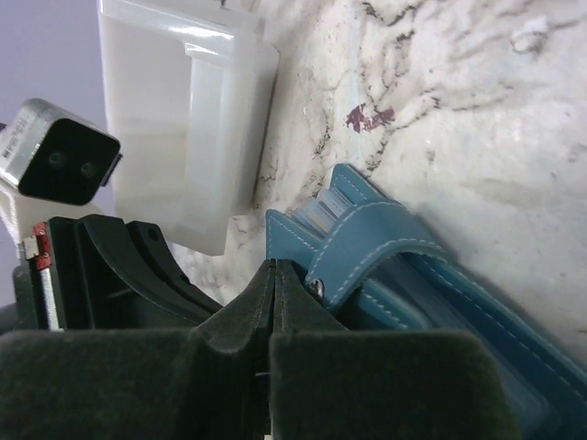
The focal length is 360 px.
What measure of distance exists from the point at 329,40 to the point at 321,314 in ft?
0.311

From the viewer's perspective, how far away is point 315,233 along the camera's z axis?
137 mm

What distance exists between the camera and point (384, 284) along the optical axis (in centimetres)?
9.5

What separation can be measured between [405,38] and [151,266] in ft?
0.495

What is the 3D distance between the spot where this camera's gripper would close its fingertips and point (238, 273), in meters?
0.114

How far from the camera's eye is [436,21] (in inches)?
3.39

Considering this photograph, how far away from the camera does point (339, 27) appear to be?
12.0cm

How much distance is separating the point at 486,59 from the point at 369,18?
4.5 centimetres

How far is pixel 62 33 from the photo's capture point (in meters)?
0.567

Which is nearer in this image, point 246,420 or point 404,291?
point 246,420

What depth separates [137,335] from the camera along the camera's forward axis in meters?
0.034

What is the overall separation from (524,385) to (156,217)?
201 mm

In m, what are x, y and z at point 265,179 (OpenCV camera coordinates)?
(-0.016, -0.023, 0.192)

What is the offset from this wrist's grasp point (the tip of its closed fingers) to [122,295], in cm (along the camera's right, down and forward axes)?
(-7.2, 1.3, 1.1)

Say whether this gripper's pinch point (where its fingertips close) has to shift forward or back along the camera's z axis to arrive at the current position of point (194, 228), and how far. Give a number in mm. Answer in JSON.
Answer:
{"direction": "forward", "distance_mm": 56}

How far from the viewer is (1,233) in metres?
0.540

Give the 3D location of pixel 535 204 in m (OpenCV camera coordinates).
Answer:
(0.047, -0.003, 0.070)

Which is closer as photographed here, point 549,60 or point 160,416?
point 160,416

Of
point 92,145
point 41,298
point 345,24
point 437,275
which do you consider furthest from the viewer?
point 92,145

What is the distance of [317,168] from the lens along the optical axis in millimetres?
143

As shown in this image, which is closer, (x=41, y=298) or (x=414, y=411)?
(x=414, y=411)

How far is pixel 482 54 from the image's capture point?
0.250 ft

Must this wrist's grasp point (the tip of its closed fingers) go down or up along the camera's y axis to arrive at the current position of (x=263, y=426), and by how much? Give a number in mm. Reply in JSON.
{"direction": "down", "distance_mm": 23}

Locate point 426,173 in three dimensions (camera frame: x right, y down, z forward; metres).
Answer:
(0.034, -0.013, 0.094)

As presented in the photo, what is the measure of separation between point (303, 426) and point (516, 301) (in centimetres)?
6.6

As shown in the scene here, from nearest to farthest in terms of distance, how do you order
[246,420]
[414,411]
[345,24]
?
[414,411] < [246,420] < [345,24]

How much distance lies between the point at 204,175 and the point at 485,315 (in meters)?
0.146
